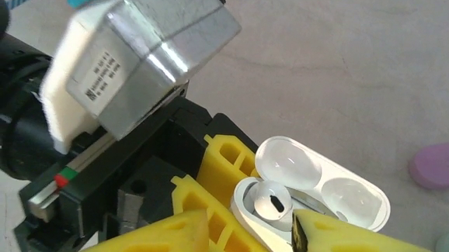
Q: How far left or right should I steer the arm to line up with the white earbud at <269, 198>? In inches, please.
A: Best guess: 0.3 inches right.
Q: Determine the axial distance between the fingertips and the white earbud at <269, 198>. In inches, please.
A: 1.1 inches.
